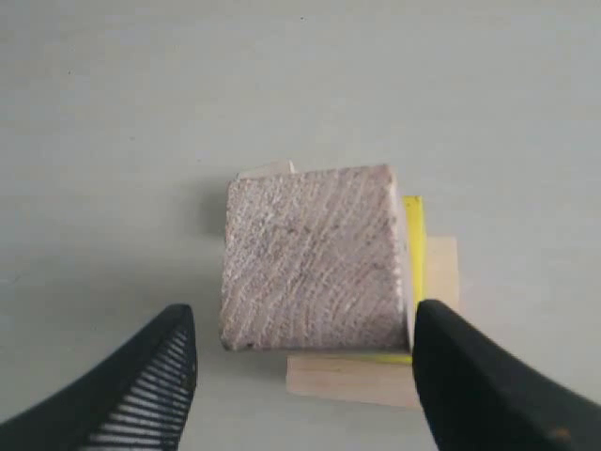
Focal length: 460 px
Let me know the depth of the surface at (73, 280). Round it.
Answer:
40 centimeters.
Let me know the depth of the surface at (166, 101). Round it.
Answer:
44 centimeters.
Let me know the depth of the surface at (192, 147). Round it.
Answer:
41 centimeters.
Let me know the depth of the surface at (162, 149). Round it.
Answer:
42 centimeters.
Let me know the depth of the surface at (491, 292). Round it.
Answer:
29 centimeters.
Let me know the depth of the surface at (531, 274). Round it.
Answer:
29 centimeters.
